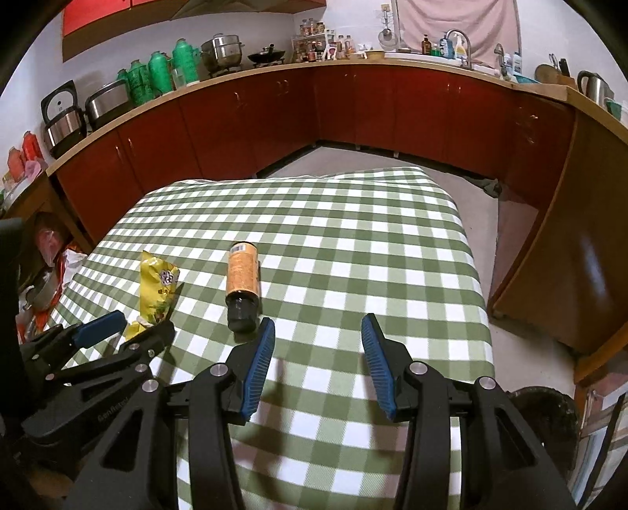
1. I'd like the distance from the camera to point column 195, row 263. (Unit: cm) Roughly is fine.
21 cm.
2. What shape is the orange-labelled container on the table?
Roughly cylindrical
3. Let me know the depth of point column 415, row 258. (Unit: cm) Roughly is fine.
18 cm.
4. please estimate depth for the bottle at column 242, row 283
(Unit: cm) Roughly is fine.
15 cm.
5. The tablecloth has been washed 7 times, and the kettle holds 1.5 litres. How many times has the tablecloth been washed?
The tablecloth has been washed 7 times.
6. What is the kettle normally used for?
It is normally used for boiling water.
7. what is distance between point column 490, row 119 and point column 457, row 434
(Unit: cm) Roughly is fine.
165 cm.
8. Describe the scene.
A table with a green and white checkered cloth stands in a kitchen, with a yellow packet and a dark-capped bottle lying on it. Black gripper parts with blue pads reach in from the bottom of the view. Behind the table, a counter with reddish-brown cabinets holds pots, green containers, a sink and a kettle.
